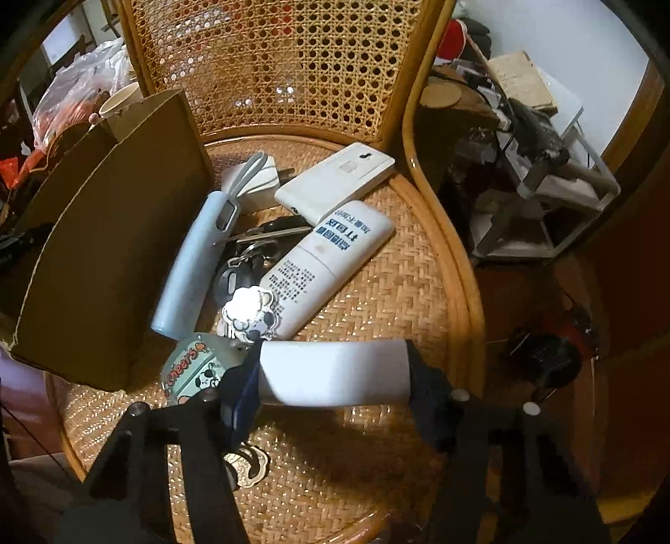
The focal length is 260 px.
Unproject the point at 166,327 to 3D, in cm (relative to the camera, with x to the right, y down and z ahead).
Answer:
(-10.2, 3.0, 13.2)

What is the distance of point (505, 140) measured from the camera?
399 millimetres

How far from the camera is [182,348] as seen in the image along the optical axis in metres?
0.123

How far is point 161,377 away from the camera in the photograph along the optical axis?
0.118 m

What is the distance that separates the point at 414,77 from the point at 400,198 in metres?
0.120

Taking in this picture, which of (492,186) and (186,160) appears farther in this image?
(492,186)

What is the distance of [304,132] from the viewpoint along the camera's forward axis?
10.36 inches

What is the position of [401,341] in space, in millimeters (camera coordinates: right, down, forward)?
(29, 27, 105)

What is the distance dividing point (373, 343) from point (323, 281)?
63mm

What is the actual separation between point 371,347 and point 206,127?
0.325 meters

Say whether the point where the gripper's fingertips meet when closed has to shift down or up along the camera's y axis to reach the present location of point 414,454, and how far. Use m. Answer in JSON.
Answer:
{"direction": "down", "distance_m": 0.070}

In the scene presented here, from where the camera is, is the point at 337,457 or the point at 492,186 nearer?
the point at 337,457

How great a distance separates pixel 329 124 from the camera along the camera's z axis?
0.244 meters

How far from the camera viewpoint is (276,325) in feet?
0.482

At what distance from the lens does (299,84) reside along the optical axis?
0.212 m

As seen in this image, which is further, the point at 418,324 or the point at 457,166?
the point at 457,166

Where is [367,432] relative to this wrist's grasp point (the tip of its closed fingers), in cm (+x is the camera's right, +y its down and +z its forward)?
(1.9, 5.4, 0.2)

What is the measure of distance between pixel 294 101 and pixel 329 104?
4.2cm

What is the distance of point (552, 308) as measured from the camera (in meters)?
0.586

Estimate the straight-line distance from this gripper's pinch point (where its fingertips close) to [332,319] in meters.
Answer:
0.036

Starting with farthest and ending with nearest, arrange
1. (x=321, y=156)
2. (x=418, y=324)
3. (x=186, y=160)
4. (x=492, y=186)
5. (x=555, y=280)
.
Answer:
(x=555, y=280) > (x=492, y=186) > (x=321, y=156) > (x=186, y=160) > (x=418, y=324)

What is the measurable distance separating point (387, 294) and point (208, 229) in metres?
0.131

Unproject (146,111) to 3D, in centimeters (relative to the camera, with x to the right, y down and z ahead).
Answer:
(-19.2, -17.1, 17.0)

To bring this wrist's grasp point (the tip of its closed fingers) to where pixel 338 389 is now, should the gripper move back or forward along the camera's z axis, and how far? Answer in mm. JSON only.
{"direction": "back", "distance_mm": 34}

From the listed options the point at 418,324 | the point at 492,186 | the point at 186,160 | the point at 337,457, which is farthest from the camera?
the point at 492,186

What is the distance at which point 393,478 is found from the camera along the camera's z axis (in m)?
0.117

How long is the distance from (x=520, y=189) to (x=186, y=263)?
52.2 centimetres
